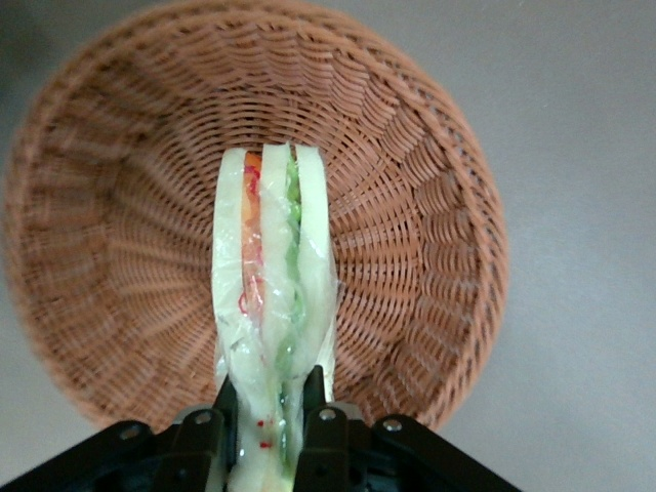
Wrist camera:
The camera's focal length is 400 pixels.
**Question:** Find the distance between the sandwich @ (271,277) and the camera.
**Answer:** 0.139 m

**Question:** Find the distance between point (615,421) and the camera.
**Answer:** 0.287 m

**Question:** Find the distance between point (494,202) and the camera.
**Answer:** 0.204 m

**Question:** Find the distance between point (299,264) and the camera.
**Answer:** 0.143 m

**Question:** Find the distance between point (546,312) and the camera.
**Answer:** 0.272 m

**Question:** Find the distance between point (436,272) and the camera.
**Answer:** 0.247 m

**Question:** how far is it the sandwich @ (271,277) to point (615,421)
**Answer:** 0.294 m

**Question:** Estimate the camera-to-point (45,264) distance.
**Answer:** 0.249 m

